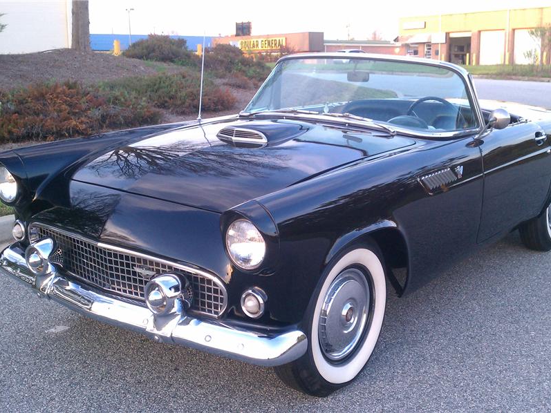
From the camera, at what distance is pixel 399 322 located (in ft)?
12.0

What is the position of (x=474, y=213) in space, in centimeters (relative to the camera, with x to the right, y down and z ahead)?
(113, 4, 364)

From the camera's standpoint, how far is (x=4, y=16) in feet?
54.8

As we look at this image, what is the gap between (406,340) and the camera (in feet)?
11.3

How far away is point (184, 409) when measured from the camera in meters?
2.78

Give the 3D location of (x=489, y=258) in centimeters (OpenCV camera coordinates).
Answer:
(161, 39, 481)

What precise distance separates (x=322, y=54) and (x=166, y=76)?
7749mm

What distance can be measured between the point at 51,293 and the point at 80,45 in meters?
12.4

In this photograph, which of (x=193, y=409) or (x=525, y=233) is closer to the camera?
(x=193, y=409)

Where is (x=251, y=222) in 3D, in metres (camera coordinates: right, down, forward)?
(-0.09, 0.06, 2.47)

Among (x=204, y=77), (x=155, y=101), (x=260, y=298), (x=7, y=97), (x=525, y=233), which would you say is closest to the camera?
(x=260, y=298)

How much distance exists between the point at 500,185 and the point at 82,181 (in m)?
2.38

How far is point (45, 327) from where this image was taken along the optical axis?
3.62 metres

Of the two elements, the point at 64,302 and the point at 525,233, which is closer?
the point at 64,302

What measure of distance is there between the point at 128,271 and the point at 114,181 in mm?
461

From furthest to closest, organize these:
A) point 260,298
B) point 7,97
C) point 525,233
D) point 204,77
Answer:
point 204,77 > point 7,97 > point 525,233 > point 260,298

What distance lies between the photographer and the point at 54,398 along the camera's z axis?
2869 mm

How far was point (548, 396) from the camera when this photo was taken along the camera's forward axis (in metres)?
2.87

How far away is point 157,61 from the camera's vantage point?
53.4ft

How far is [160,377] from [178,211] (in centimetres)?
86

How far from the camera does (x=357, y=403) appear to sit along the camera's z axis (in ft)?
9.29

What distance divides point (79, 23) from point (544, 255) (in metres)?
12.1

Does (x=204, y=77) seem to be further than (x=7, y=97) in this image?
Yes
